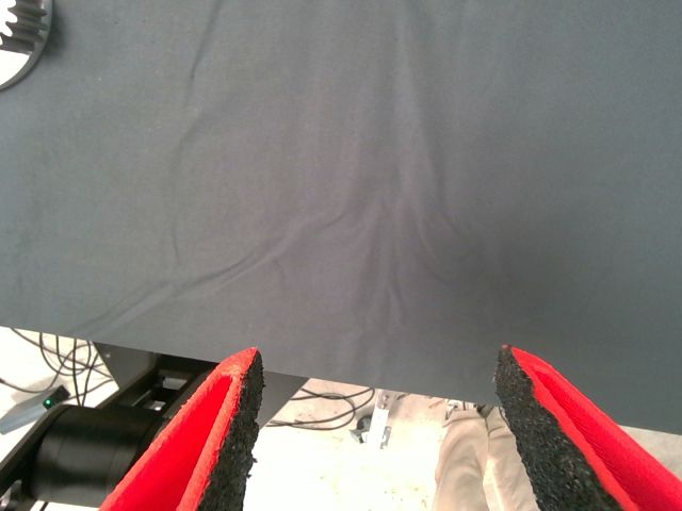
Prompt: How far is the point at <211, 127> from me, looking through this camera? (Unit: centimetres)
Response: 26.6 centimetres

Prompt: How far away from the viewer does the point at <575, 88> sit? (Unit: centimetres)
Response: 25.6 centimetres

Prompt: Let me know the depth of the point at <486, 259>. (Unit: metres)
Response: 0.296 metres

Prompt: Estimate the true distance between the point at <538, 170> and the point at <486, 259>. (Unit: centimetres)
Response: 6.9 centimetres

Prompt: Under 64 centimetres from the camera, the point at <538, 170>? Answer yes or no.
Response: Yes

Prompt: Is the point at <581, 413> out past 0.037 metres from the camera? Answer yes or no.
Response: Yes

